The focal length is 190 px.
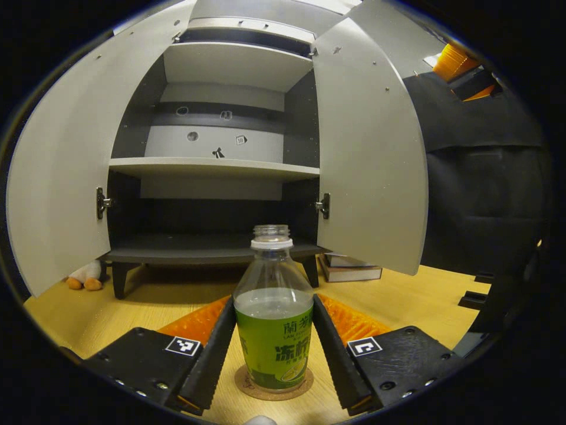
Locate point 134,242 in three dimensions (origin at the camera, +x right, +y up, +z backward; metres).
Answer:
(-0.350, -0.078, -0.344)

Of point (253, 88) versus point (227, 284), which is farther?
point (253, 88)

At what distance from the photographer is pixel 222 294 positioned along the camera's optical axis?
39.5 centimetres

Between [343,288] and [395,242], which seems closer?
[395,242]

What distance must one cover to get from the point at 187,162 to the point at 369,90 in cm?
37.1

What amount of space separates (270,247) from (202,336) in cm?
7.7

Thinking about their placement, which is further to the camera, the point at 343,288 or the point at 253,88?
the point at 253,88

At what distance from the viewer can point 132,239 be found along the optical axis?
364mm

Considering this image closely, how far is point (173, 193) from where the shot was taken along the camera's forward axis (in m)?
0.51

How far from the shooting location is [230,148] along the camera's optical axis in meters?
0.59

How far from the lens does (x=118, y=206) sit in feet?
0.96

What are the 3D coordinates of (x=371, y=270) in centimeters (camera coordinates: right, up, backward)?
(24.9, -18.3, -47.1)

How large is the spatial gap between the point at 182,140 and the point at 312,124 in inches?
16.04

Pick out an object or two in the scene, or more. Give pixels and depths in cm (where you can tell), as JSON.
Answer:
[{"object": "round coaster", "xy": [276, 395]}, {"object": "bottle", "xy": [275, 330], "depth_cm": 9.7}, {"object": "cabinet", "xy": [211, 170]}, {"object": "small soft toy", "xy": [85, 274]}]

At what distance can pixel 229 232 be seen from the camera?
559 millimetres

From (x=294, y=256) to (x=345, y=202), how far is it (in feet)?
0.53

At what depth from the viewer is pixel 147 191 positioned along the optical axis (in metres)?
0.47

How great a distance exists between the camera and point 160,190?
1.606 ft
